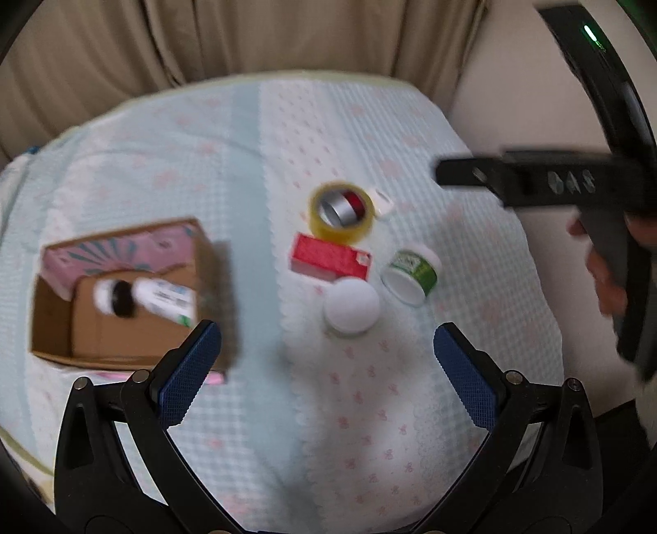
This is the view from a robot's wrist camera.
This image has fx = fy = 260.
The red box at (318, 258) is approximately 5.2 cm in width.
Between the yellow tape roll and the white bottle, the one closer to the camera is the white bottle.
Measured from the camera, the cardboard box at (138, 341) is 27.6 cm away.
